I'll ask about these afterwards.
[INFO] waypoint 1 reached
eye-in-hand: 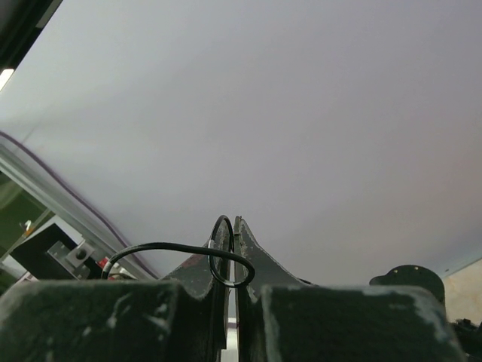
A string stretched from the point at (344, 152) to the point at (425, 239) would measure 29.6 centimeters.
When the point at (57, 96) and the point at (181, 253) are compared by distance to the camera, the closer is the point at (57, 96).
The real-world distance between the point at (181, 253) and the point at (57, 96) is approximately 45.5 centimeters.
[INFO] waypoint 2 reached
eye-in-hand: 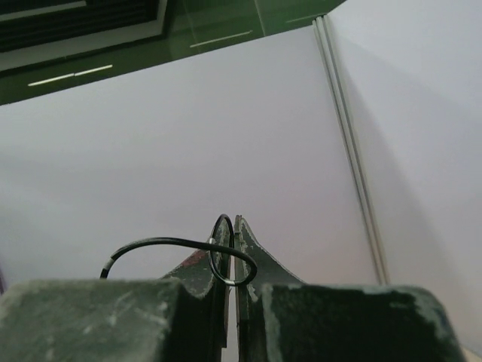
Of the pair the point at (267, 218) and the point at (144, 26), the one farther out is the point at (144, 26).
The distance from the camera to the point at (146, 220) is 76.1 centimeters.
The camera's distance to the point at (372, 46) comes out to 74.2 centimeters.
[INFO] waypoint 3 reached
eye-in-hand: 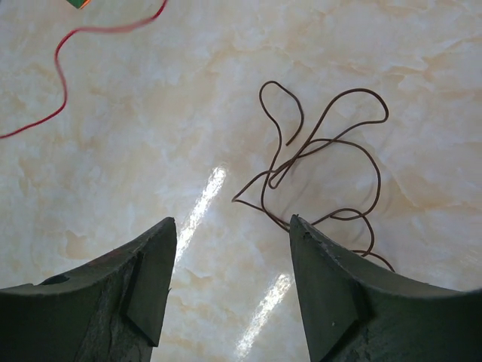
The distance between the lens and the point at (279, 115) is 24.6 centimeters.
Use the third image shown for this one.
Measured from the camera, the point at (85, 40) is 34.0 centimeters away.
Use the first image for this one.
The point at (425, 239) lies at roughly 67.3 centimeters from the camera.
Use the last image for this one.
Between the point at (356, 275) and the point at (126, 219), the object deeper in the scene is the point at (126, 219).
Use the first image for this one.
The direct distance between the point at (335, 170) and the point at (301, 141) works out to 9.7 centimeters.
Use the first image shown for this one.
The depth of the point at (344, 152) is 60.3 centimeters.
